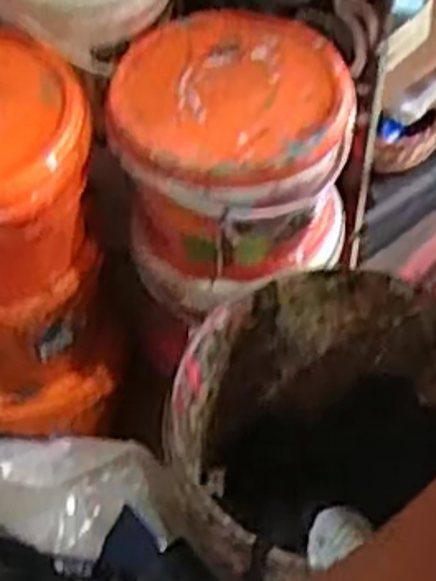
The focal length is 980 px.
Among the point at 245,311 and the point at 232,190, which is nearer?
the point at 232,190

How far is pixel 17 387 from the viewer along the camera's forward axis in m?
1.114

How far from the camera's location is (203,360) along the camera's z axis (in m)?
0.933

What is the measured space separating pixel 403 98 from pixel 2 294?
1.804ft

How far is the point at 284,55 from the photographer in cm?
90.5

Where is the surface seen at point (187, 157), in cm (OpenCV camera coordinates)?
(-2.6, -11.4, 84.5)

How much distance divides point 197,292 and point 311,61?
0.822 feet

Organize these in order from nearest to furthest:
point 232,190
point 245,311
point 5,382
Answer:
point 232,190
point 245,311
point 5,382

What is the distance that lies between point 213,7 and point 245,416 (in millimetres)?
428

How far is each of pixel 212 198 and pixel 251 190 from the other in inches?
1.36

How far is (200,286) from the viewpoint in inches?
38.11

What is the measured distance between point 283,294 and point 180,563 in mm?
269

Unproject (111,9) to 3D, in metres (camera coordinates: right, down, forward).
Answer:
(-0.096, -0.254, 0.889)

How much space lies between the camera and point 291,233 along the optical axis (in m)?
0.940

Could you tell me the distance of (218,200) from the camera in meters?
0.844

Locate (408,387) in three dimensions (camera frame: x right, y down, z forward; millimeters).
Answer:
(200, 101, 1027)

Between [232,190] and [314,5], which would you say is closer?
[232,190]

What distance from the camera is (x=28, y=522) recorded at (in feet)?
2.699

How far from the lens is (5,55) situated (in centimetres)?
89.9

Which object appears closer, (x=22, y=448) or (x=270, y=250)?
(x=22, y=448)

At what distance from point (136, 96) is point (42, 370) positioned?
37.9 centimetres

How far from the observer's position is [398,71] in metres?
1.133

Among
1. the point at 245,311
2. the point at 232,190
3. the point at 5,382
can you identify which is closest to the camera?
the point at 232,190
